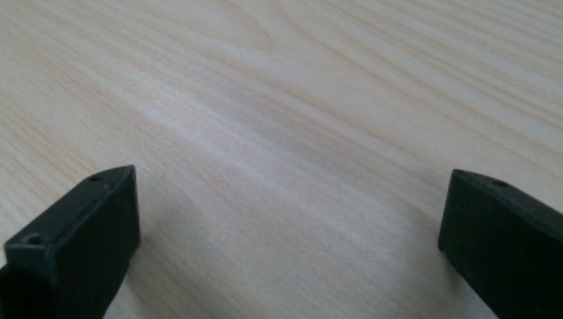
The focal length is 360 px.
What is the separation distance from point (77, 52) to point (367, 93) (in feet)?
0.358

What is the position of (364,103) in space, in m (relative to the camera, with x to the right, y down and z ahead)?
(0.028, -0.019, 0.128)

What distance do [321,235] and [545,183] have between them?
0.239ft

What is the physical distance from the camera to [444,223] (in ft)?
0.318

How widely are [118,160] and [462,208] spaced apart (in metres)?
0.096

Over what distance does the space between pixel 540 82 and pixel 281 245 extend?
0.113 metres

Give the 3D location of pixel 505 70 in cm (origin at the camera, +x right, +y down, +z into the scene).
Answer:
(8.2, -3.3, 13.9)

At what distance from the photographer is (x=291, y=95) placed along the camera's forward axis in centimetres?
12.7

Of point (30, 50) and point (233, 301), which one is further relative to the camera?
point (30, 50)

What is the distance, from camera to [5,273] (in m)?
0.053

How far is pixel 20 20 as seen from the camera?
13.7cm

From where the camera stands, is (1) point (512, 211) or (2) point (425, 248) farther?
(2) point (425, 248)

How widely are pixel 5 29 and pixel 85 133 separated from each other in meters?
0.065

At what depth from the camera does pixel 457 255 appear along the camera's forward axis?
8.6 centimetres

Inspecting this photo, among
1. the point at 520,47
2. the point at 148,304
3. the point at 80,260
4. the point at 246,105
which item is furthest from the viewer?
the point at 520,47

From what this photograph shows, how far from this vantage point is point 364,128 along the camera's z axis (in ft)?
0.403

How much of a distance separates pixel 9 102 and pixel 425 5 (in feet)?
0.540

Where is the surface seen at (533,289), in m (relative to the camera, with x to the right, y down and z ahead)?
(0.043, 0.022, 0.065)

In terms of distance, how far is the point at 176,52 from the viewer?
13.4cm

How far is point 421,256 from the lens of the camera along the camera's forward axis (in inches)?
4.09

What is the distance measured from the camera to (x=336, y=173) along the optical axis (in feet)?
0.375

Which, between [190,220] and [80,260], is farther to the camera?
[190,220]

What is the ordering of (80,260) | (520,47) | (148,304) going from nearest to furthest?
(80,260)
(148,304)
(520,47)
